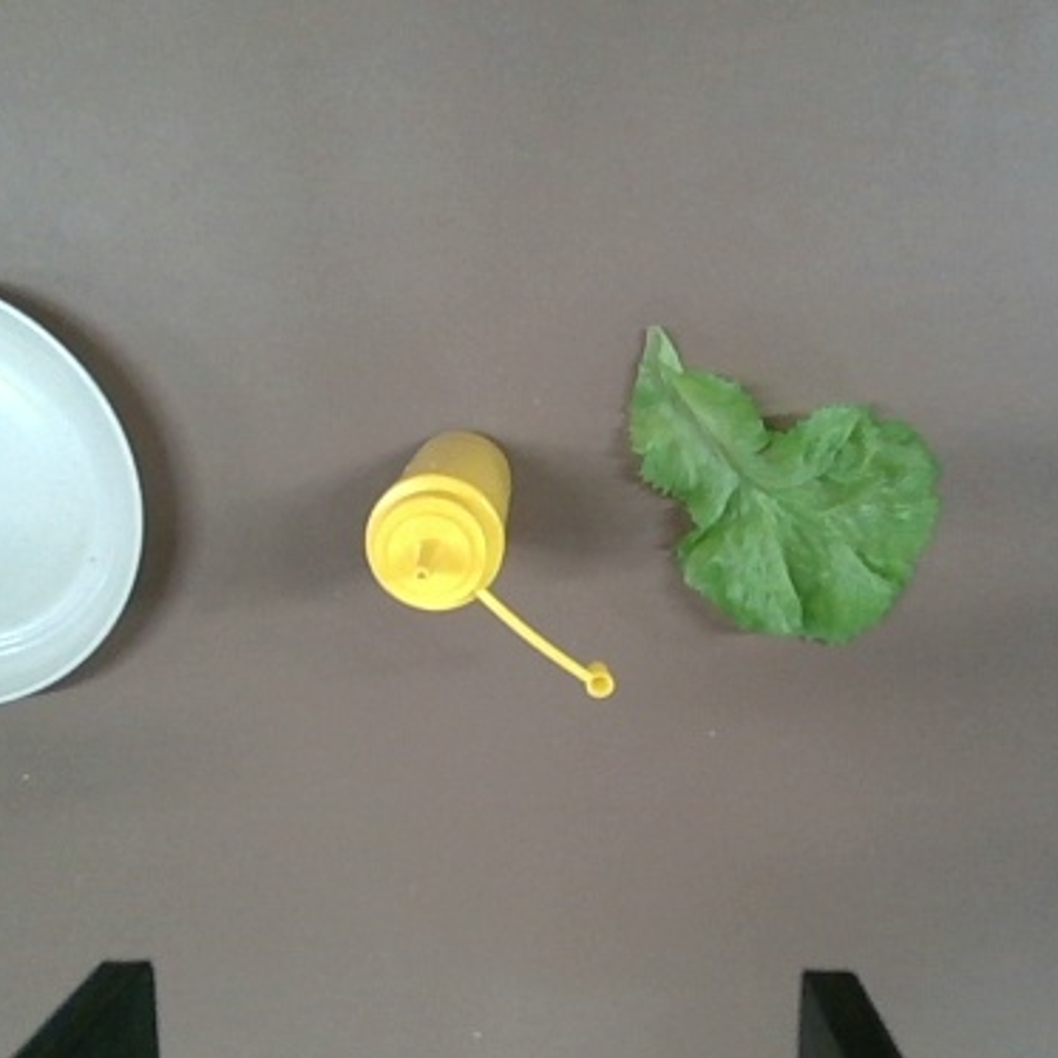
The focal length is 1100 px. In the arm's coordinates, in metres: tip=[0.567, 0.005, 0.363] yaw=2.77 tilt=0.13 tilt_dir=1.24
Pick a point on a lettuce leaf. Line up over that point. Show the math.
Lettuce leaf: pixel (784, 494)
Spot straight below the gripper: (523, 529)
Offset right in the picture ~ 0.120 m
Offset up in the picture ~ 0.017 m
Picture right, in the arm's axes = (cos(yaw), sin(yaw)) = (cos(2.77), sin(2.77)) = (-0.932, 0.363)
Picture up, in the arm's axes = (-sin(yaw), cos(yaw)) = (-0.363, -0.932)
Move = offset right * picture right + offset up * picture up = 0.120 * (-0.932, 0.363) + 0.017 * (-0.363, -0.932) = (-0.118, 0.028) m
New position = tip + move = (0.567, 0.005) + (-0.118, 0.028) = (0.449, 0.033) m
Distance to move = sqrt((-0.118)**2 + 0.028**2) = 0.121 m
Lined up already (within 0.02 m)? 0.121 >= 0.02, so no
